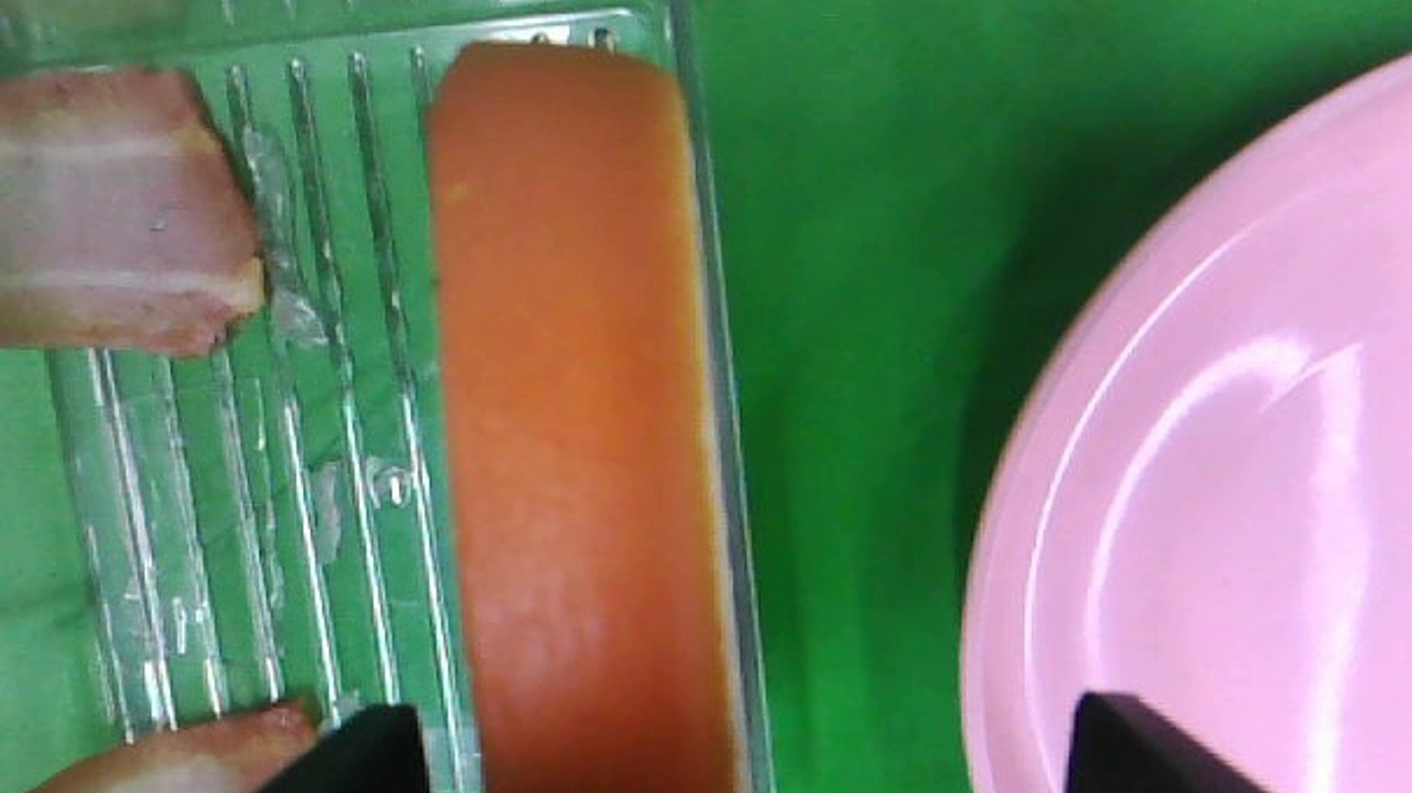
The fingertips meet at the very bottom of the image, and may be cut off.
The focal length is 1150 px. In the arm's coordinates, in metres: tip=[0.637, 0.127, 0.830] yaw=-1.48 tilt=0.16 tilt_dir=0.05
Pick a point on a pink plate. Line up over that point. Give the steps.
Pink plate: pixel (1238, 530)
Where the gripper would land: (729, 541)
Gap right in the image ≈ 0.092 m
Gap up in the image ≈ 0.006 m
Image right, in the arm's axes = (cos(yaw), sin(yaw)) = (cos(-1.48), sin(-1.48)) = (0.091, -0.996)
Image up, in the arm's axes = (-sin(yaw), cos(yaw)) = (0.996, 0.091)
Move = gap right · image right + gap up · image up = 0.092 · (0.091, -0.996) + 0.006 · (0.996, 0.091) = (0.014, -0.091) m
Target = tip + move = (0.637, 0.127) + (0.014, -0.091) = (0.651, 0.036) m
Distance to move = √(0.014² + (-0.091)²) = 0.092 m
Lined up already (within 0.02 m)? 0.092 ≥ 0.02, so no
